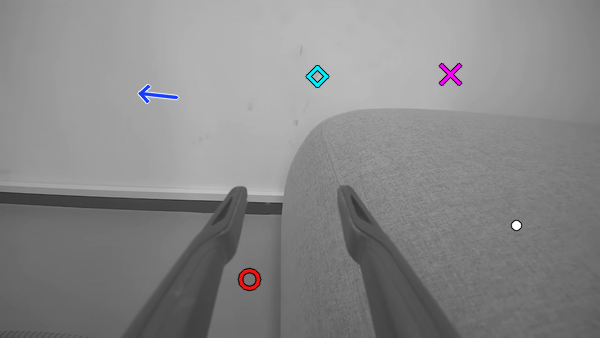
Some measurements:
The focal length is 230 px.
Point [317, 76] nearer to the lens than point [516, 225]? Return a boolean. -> False
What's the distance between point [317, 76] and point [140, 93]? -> Approx. 12.6 inches.
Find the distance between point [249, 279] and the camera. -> Approx. 17.6 inches.
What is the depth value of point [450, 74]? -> Approx. 15.7 inches.
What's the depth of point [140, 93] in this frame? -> Approx. 15.9 inches.
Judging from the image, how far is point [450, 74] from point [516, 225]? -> Approx. 15.4 inches.
